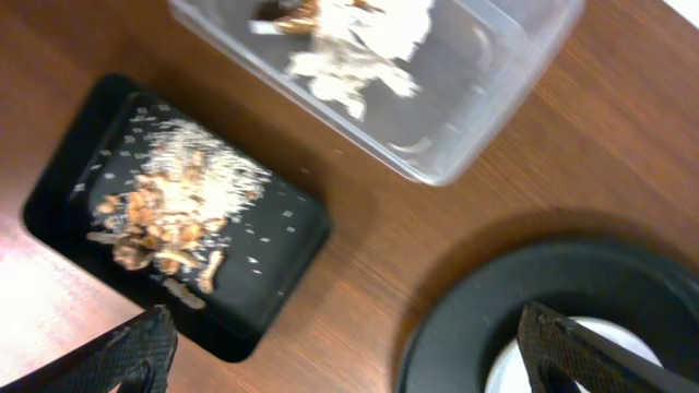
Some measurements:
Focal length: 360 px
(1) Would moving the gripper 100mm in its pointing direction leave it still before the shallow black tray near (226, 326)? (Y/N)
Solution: Y
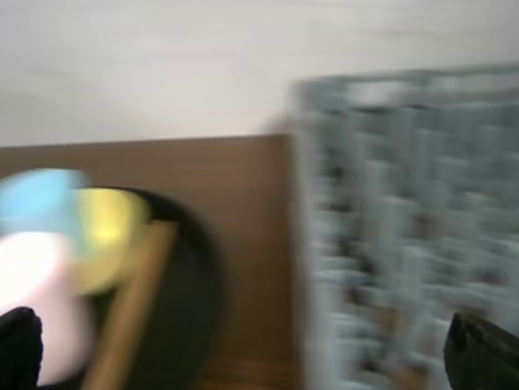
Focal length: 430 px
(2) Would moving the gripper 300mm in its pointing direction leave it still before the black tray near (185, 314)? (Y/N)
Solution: N
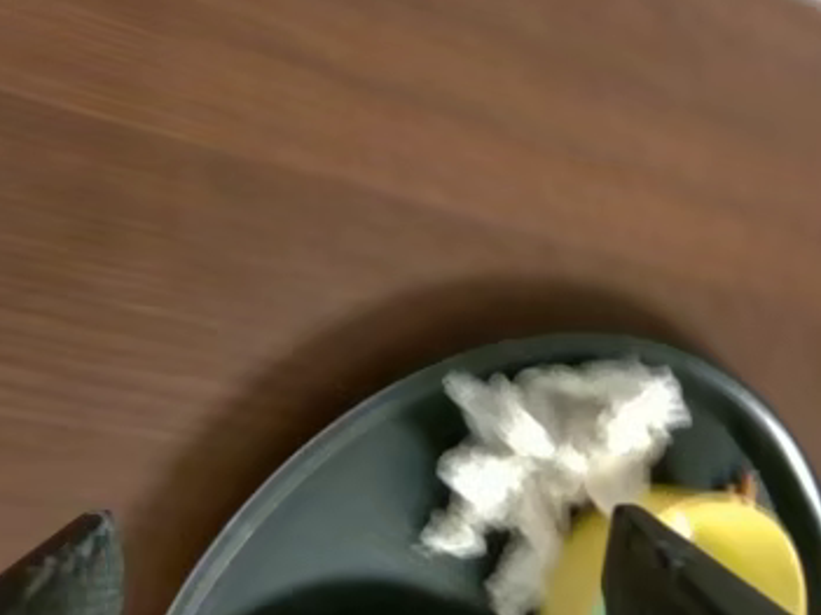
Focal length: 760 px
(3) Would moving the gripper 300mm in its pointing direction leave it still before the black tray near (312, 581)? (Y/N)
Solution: N
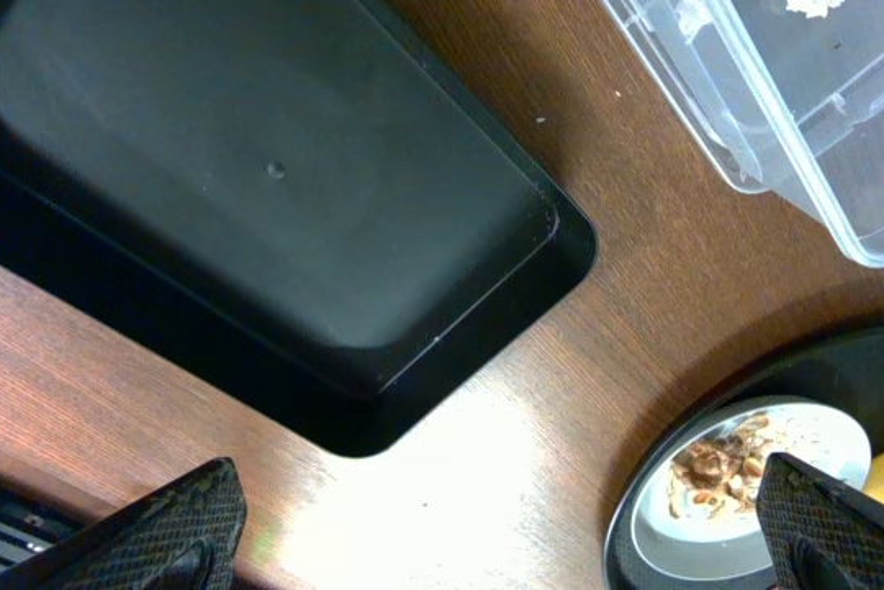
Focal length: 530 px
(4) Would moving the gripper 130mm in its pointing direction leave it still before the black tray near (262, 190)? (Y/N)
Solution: Y
